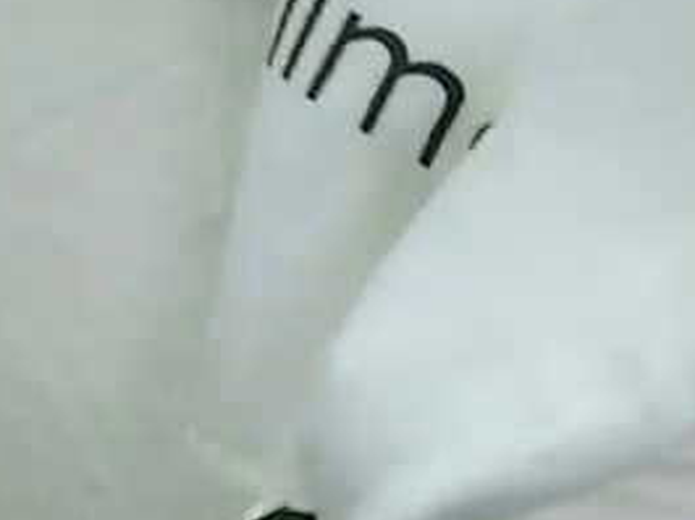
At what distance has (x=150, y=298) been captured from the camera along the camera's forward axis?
21.5 cm

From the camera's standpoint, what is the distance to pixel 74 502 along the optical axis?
0.730ft

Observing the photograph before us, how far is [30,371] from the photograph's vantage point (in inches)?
8.82

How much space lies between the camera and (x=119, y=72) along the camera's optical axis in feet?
0.706

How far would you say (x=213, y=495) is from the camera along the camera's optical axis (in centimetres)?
21.3

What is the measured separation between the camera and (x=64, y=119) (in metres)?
0.219

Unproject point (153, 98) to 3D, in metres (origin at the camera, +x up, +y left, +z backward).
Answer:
(0.028, 0.034, -0.213)

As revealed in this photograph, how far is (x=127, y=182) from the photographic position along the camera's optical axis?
216mm

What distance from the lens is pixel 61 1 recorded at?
21.8 cm

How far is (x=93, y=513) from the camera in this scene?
221mm
